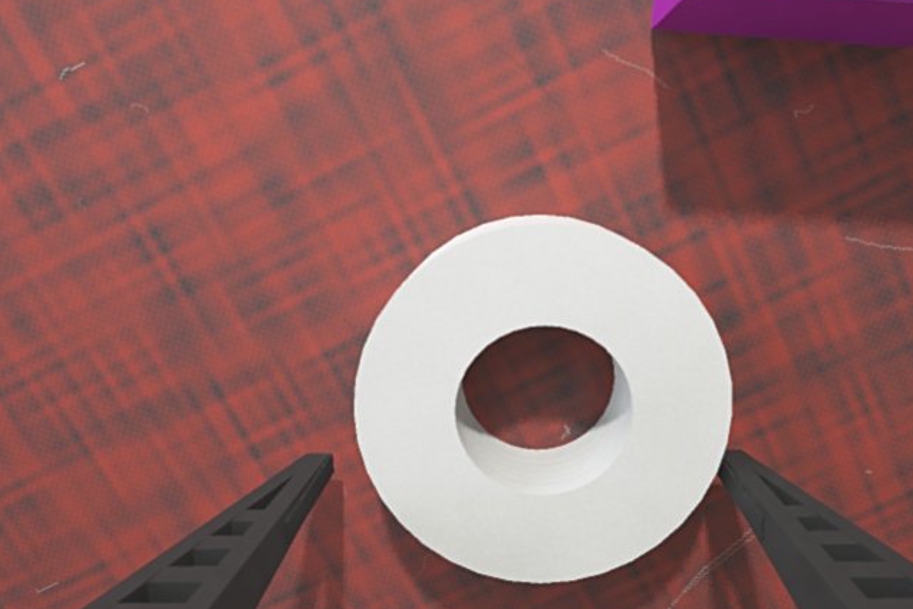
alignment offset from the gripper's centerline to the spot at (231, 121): 56 mm to the left and 67 mm up
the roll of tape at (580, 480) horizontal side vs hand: right
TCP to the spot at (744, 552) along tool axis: 9 mm
